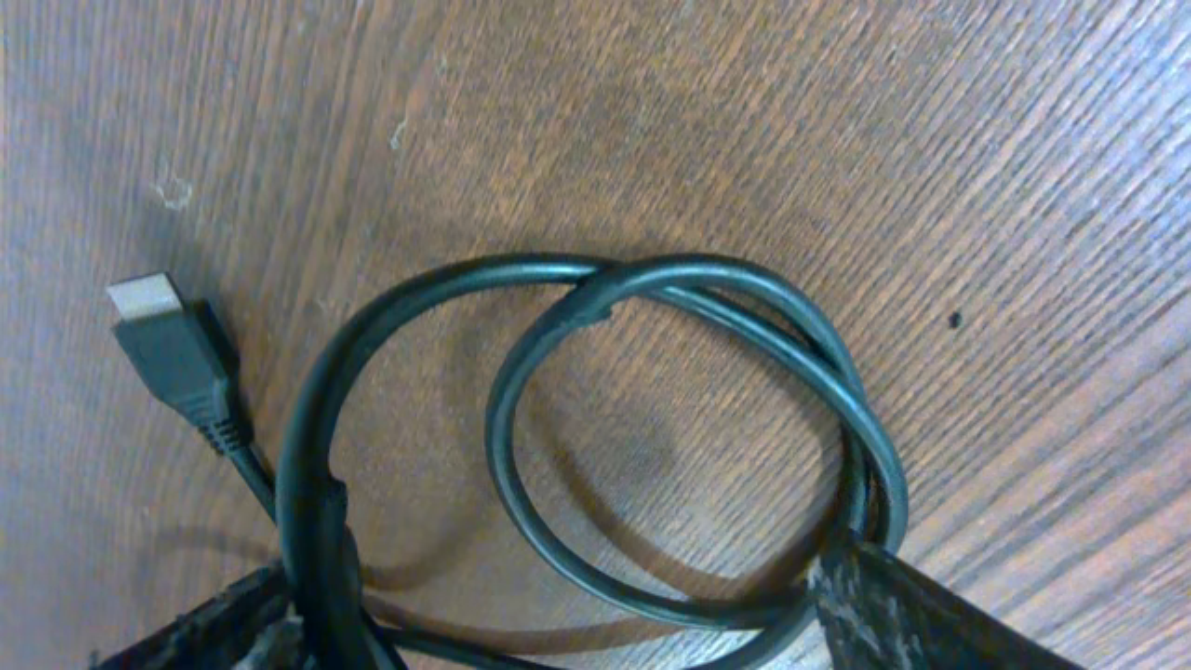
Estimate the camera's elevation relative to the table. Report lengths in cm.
~11.8 cm

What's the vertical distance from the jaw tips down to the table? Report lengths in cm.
~4.4 cm

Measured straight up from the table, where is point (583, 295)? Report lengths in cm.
~1.6 cm

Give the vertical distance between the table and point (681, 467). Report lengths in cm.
~0.0 cm

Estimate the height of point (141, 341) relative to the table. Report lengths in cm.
~1.6 cm

